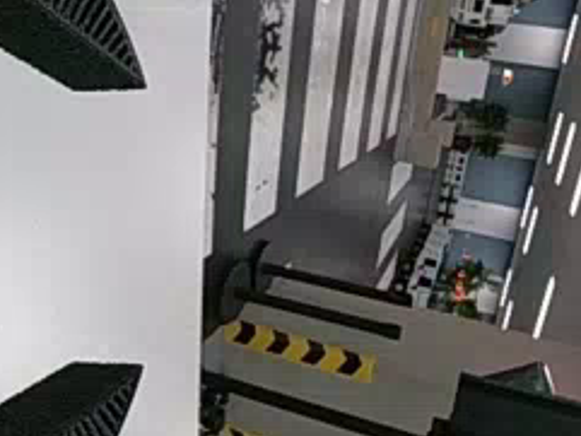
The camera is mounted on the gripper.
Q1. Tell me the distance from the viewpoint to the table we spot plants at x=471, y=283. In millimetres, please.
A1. 10739mm

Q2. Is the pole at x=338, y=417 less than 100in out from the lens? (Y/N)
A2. Y

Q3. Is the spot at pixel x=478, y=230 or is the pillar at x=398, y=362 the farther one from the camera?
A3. The spot at pixel x=478, y=230

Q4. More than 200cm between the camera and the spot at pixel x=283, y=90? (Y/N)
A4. Y

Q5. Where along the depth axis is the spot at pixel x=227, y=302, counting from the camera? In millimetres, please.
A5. 2669mm

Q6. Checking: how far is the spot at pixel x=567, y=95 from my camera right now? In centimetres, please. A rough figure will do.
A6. 1145cm

